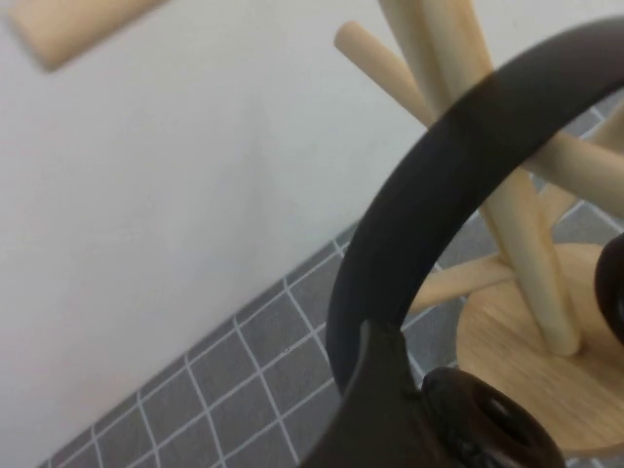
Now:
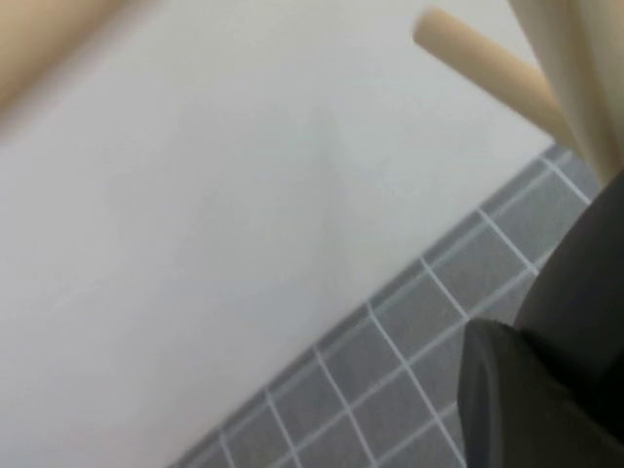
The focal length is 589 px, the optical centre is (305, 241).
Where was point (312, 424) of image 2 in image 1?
[226, 385]
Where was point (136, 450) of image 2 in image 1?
[54, 407]
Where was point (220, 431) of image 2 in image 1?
[138, 393]
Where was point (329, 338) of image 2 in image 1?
[246, 308]
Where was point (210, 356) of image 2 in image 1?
[134, 317]
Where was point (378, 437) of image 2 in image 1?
[285, 395]
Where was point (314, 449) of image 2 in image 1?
[226, 407]
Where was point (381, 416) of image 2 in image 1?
[289, 377]
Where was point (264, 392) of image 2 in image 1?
[183, 357]
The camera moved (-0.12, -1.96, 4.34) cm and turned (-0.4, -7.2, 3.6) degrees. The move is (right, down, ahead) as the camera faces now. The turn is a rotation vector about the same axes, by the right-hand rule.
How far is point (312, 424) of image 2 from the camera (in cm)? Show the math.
Same point in image 1: (226, 385)
Lens distortion: small
Without the rotation = (226, 385) rotated by (0.4, 7.2, -3.6) degrees = (309, 382)
Parallax in y = 382 - 424 = -42 px
Pixels from centre = 382 - 241 = 141 px
Depth = (focal length * move down - pixels from centre * move ahead) / parallax = (589 * (-1.96) - 141 * 4.34) / (-42) = (-1154.44 - 611.94) / (-42) = -1766.38 / (-42) = 42.1 cm
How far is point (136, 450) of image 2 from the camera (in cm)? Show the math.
Same point in image 1: (54, 407)
Lens distortion: small
Without the rotation = (54, 407) rotated by (0.4, 7.2, -3.6) degrees = (148, 408)
Parallax in y = 408 - 450 = -42 px
Pixels from centre = 408 - 241 = 167 px
Depth = (focal length * move down - pixels from centre * move ahead) / parallax = (589 * (-1.96) - 167 * 4.34) / (-42) = (-1154.44 - 724.78) / (-42) = -1879.22 / (-42) = 44.7 cm
